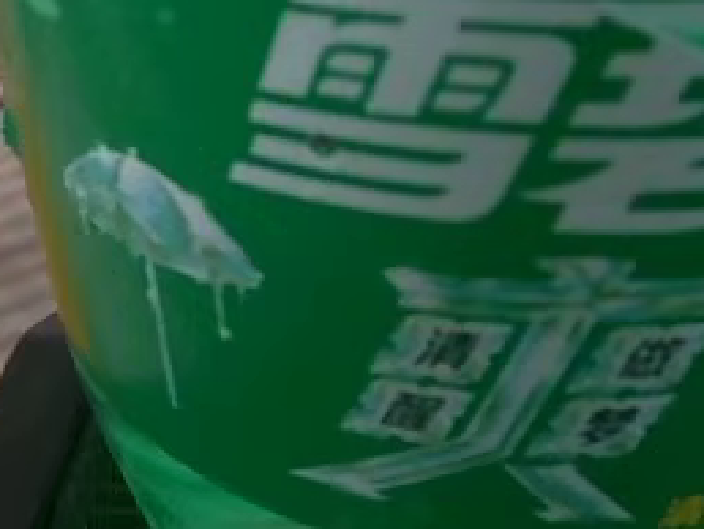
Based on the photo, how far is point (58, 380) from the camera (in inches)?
2.89

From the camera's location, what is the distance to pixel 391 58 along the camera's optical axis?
0.047 m

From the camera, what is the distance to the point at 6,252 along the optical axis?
1.080ft

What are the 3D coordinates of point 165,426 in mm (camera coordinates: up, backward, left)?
(-9, -59, 10)

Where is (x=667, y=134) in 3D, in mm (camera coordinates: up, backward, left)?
(6, -47, -14)

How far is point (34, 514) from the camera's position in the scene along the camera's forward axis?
0.210ft

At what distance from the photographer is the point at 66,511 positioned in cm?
6.5

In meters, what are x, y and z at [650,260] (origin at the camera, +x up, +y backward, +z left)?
(0.000, -0.052, -0.014)

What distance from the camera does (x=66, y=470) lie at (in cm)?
6.7

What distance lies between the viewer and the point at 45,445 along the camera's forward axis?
68mm

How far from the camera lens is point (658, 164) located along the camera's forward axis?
0.159 feet

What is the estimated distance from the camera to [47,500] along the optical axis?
0.212ft
